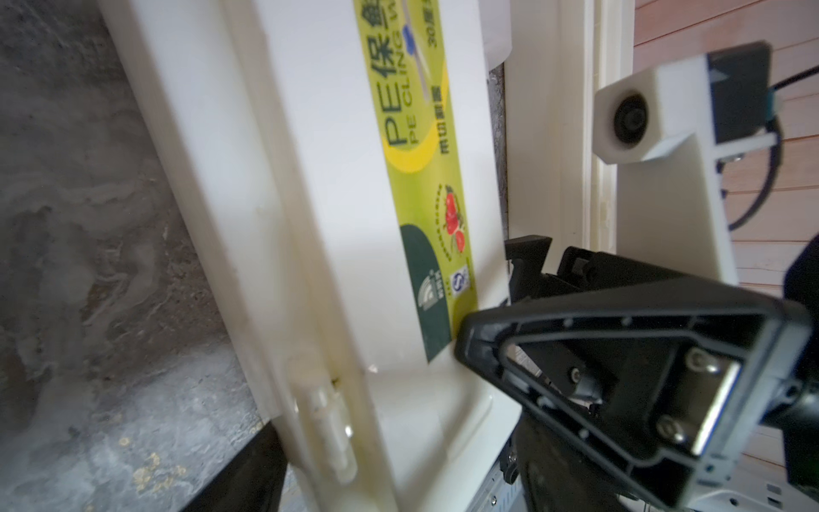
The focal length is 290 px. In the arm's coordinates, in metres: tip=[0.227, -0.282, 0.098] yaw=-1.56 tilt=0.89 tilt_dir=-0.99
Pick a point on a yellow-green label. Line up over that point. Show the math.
Yellow-green label: at (399, 27)
Spot straight below the gripper: (290, 360)
Error right in the image ≈ -0.018 m (as if seen from straight overhead; perspective puts the point's pixel right of the landing spot)
Error up in the image ≈ 0.103 m
Image right, in the arm's axes = (cos(yaw), sin(yaw)) = (cos(-1.56), sin(-1.56)) = (0.011, -1.000)
Image up, in the arm's axes = (-sin(yaw), cos(yaw)) = (1.000, 0.011)
Move = error right × image right + error up × image up = -0.018 × (0.011, -1.000) + 0.103 × (1.000, 0.011) = (0.103, 0.019) m
New position = tip + move = (0.227, -0.282) + (0.103, 0.019) = (0.330, -0.263) m
Distance to move = √(0.103² + 0.019²) = 0.105 m
Lined up to begin with (within 0.02 m)? 0.105 ≥ 0.02, so no
